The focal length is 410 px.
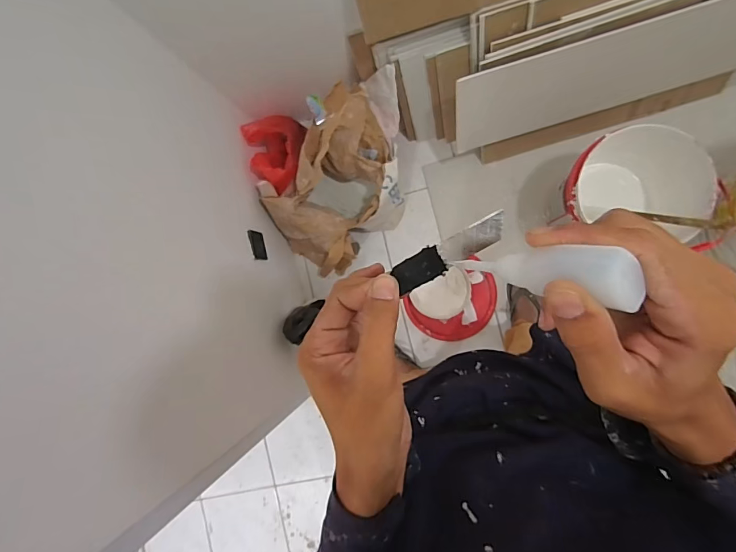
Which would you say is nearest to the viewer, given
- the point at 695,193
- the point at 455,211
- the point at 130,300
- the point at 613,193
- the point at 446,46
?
the point at 130,300

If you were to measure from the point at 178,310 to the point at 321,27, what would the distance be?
3.072 feet

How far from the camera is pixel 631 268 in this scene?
16.5 cm

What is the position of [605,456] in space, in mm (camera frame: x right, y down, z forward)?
(181, 137, 315)

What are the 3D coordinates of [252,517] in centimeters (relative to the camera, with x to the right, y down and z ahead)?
(-45.4, 94.2, 163.9)

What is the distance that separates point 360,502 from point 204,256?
74.7cm

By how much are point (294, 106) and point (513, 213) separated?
0.84 meters

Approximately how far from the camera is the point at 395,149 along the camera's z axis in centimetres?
121.9

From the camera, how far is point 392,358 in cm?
24.3

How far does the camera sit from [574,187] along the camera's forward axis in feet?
3.31

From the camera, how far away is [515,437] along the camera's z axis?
36.5 centimetres

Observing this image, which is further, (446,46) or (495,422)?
(446,46)

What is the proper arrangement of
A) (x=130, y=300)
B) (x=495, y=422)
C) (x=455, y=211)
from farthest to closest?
1. (x=455, y=211)
2. (x=130, y=300)
3. (x=495, y=422)

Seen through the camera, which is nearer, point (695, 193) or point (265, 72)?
point (695, 193)

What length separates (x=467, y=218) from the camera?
1.43 metres

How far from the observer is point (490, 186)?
1419 mm

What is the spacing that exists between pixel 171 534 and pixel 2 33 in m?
1.75

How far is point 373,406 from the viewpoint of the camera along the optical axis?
0.24 metres

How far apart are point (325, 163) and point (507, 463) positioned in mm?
1139

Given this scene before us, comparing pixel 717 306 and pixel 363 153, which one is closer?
pixel 717 306

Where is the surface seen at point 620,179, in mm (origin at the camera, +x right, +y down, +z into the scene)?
(761, -293, 1222)

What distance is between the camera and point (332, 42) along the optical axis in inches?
49.36

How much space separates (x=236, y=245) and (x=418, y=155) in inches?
28.57
